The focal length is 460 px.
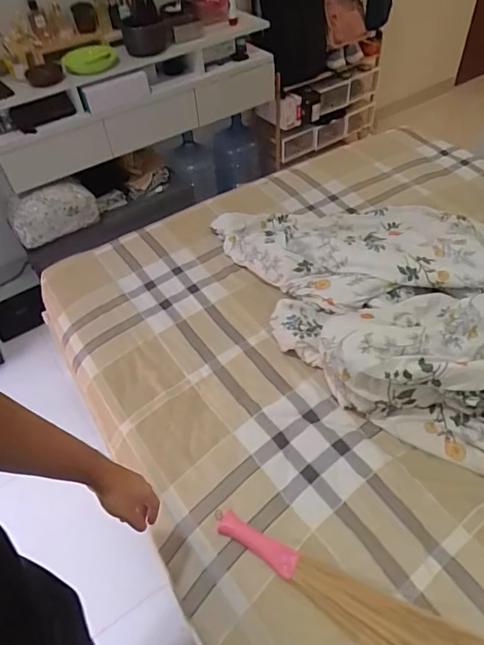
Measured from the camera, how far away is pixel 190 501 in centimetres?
91.9

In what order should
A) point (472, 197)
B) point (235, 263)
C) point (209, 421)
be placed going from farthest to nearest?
point (472, 197)
point (235, 263)
point (209, 421)

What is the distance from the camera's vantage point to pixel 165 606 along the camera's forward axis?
1.267 metres

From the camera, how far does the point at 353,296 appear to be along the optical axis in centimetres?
113.2

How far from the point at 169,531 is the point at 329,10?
2.202m

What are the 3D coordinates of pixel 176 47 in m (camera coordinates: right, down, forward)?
(-0.228, -0.956, 1.606)

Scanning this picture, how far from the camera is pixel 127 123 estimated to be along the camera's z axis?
5.531ft

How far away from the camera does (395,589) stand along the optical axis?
2.607 feet

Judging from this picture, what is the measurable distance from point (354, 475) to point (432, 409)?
0.735 feet

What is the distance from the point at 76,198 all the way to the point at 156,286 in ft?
2.297

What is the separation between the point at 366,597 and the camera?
31.13 inches

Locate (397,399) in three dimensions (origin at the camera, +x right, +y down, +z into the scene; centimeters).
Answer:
(32.1, 15.8, 95.1)

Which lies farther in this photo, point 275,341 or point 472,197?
point 472,197

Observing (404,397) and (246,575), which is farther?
(404,397)

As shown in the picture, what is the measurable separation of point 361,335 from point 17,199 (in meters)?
1.371

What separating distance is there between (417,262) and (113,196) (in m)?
1.311

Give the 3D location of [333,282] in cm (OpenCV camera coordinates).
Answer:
(23.3, -10.1, 116.7)

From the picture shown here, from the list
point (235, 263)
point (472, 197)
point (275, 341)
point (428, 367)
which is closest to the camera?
point (428, 367)

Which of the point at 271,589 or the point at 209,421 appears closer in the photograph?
the point at 271,589

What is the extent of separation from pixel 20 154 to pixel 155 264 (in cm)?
69.5

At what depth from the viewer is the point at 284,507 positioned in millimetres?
905

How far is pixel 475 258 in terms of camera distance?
110.2 centimetres

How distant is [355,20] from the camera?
2096mm
